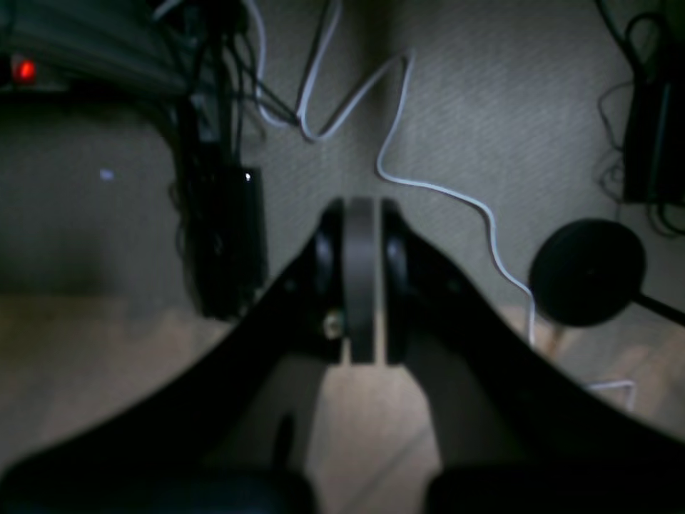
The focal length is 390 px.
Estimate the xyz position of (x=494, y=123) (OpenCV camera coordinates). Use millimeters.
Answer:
(226, -197, 562)

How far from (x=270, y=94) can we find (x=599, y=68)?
18.90 inches

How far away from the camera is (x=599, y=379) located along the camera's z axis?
0.695 meters

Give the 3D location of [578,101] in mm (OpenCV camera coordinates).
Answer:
(353, -234, 555)

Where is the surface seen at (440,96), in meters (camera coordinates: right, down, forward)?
(0.142, -0.231, 0.550)

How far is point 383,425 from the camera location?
745 mm

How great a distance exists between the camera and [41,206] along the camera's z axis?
1.974ft

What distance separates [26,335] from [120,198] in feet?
0.915

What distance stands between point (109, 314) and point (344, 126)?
0.467m

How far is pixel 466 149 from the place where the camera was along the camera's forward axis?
0.572 meters

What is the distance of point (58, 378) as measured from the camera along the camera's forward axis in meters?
0.673

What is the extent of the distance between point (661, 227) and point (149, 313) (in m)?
0.849

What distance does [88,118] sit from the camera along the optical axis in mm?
569

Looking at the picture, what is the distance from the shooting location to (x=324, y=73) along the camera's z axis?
1.774ft

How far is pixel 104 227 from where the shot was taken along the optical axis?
0.607 meters

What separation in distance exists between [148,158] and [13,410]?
48.8cm

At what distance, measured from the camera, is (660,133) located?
1.794 ft

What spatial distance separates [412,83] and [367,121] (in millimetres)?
82
